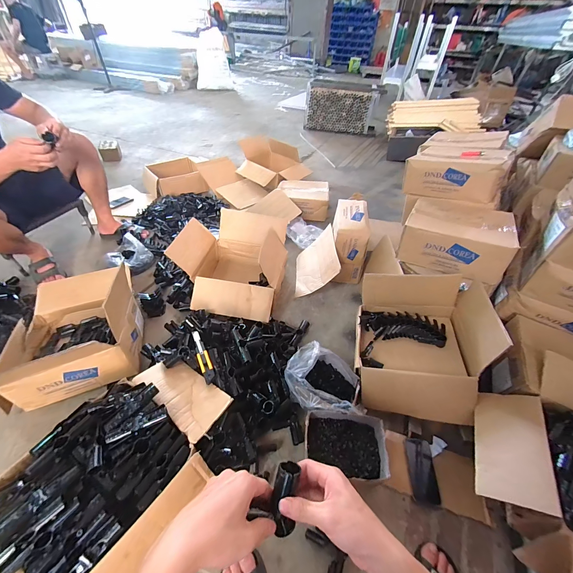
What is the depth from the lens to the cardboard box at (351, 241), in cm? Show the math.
Edge pixels: (351, 199), (351, 283)
Actual size across the line of sight ≈ 40.7 cm
Size in the image = 283 - 199 = 84 px
Focal length ≈ 260 px
Depth = focal length · actual size / size in the image = 260 · 40.7 / 84 = 126.0 cm
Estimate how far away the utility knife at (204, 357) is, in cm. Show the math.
Edge pixels: (193, 331), (211, 382)
Actual size across the line of sight ≈ 16.7 cm
Size in the image = √((211 - 193)² + (382 - 331)²) = 54 px
Depth = focal length · actual size / size in the image = 260 · 16.7 / 54 = 80.4 cm
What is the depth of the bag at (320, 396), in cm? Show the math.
Edge pixels: (284, 376), (358, 376)
Actual size across the line of sight ≈ 23.0 cm
Size in the image = 358 - 284 = 74 px
Depth = focal length · actual size / size in the image = 260 · 23.0 / 74 = 80.8 cm
